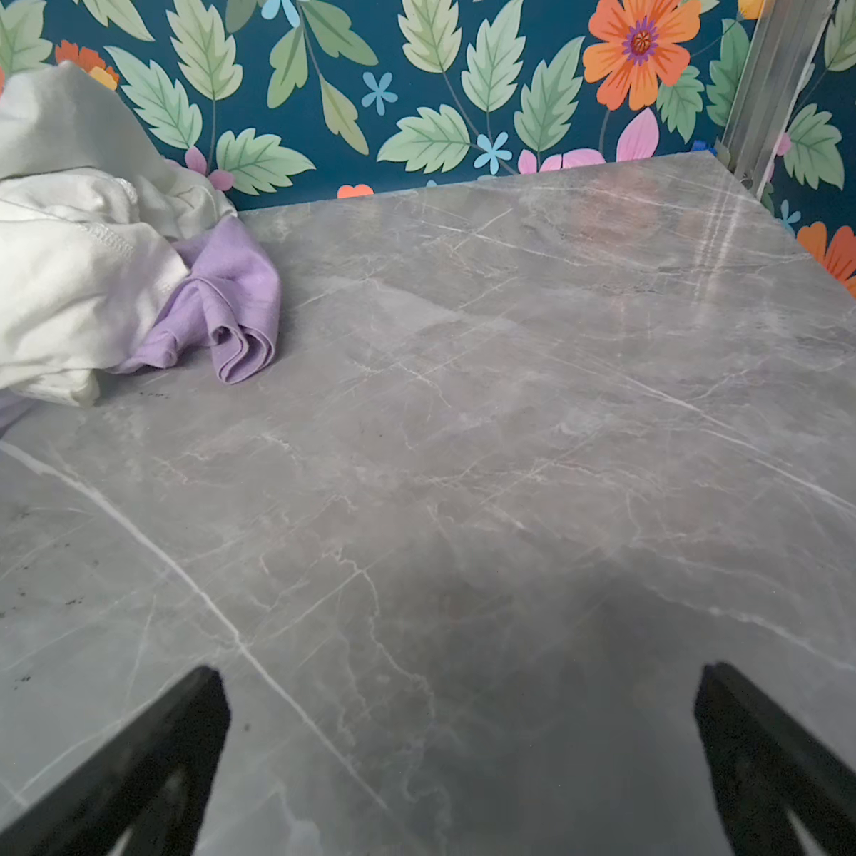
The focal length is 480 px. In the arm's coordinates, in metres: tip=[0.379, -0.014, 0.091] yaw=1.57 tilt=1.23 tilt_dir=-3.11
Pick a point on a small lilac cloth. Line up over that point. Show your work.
Small lilac cloth: pixel (220, 313)
Going straight down, the gripper lands at: (475, 767)
Offset right in the image ≈ -0.127 m
Offset up in the image ≈ 0.187 m
Image right, in the arm's axes = (cos(yaw), sin(yaw)) = (cos(1.57), sin(1.57)) = (0.001, 1.000)
Image up, in the arm's axes = (-sin(yaw), cos(yaw)) = (-1.000, 0.001)
Move = offset right × image right + offset up × image up = -0.127 × (0.001, 1.000) + 0.187 × (-1.000, 0.001) = (-0.187, -0.127) m
Target = tip + move = (0.379, -0.014) + (-0.187, -0.127) = (0.192, -0.141) m
Length of the move = √((-0.187)² + (-0.127)²) = 0.226 m
Lined up before the move (within 0.02 m)? 0.226 ≥ 0.02, so no
